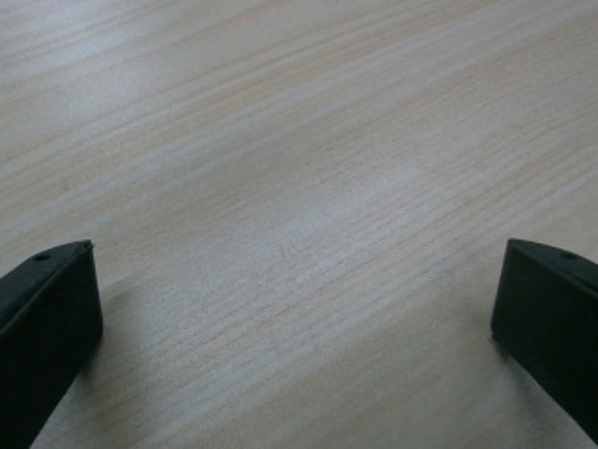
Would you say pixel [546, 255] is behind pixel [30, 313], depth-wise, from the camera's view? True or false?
True.
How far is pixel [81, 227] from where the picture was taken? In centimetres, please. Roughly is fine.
About 12cm.
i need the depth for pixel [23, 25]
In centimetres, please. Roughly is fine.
About 16cm.
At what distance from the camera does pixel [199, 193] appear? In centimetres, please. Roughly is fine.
About 13cm.
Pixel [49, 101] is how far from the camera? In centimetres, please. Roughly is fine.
About 14cm.
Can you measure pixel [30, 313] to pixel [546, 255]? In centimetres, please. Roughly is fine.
About 10cm.
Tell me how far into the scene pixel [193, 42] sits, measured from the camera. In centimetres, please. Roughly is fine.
About 16cm.
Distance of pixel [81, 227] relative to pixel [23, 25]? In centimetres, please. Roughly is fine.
About 10cm.
